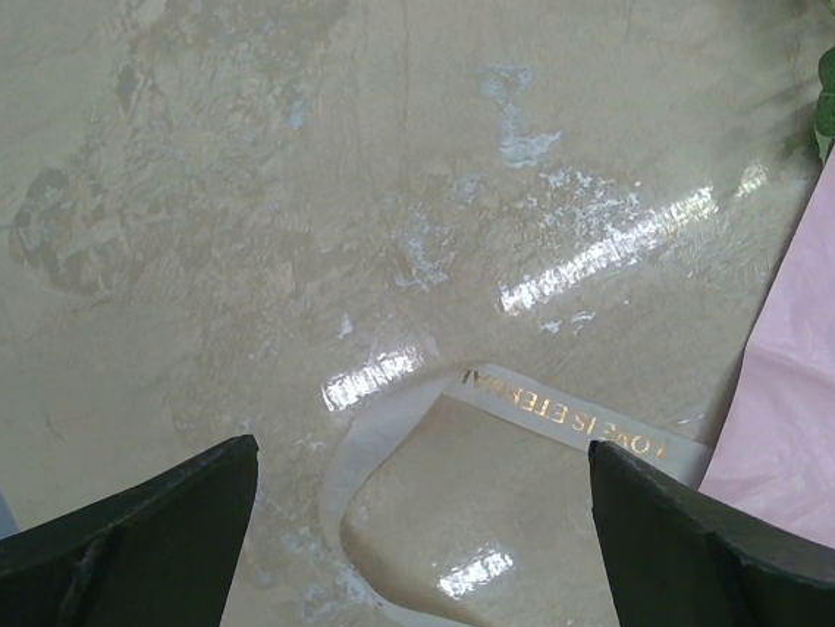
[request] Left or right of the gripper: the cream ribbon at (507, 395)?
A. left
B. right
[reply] B
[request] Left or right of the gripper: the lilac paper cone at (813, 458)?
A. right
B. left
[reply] A
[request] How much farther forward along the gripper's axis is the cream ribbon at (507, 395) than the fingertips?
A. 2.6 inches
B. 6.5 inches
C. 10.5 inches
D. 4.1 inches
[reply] D
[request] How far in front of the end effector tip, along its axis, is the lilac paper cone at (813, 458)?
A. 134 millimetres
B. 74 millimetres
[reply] B
